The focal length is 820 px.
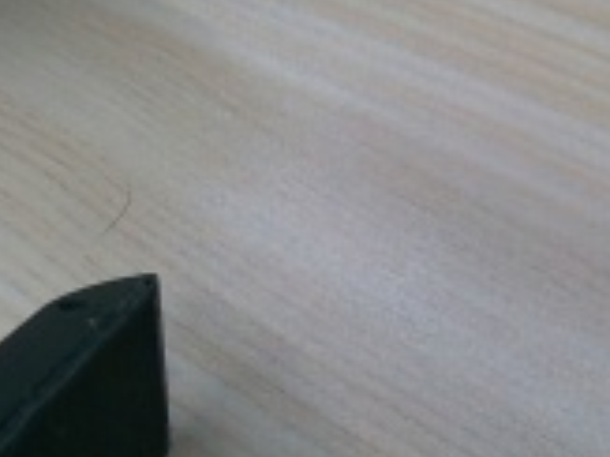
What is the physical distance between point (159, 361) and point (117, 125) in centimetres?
5.5

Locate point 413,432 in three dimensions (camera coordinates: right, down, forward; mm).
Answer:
(14, 26, 101)

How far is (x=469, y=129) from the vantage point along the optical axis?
12.4 cm

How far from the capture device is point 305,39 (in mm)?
136

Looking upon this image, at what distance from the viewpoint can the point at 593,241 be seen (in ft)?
0.36

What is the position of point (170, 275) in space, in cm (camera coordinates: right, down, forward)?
(-1.8, 0.7, 11.7)

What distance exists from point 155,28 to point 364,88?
3.8cm

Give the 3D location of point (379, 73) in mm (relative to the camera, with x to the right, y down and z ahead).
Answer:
(12, -25, 131)

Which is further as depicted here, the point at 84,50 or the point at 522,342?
the point at 84,50

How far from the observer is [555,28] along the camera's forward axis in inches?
5.19

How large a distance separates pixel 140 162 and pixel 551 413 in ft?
0.23

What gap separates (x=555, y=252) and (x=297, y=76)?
0.165ft

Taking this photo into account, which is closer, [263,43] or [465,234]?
[465,234]

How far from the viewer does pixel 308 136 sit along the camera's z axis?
4.97 inches

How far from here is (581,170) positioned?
0.385 feet

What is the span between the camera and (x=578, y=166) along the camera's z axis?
0.386ft

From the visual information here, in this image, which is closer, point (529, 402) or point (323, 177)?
point (529, 402)

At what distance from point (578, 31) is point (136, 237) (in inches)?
3.05

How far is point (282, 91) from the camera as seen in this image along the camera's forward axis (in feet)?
0.43

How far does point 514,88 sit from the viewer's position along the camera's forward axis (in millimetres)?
127
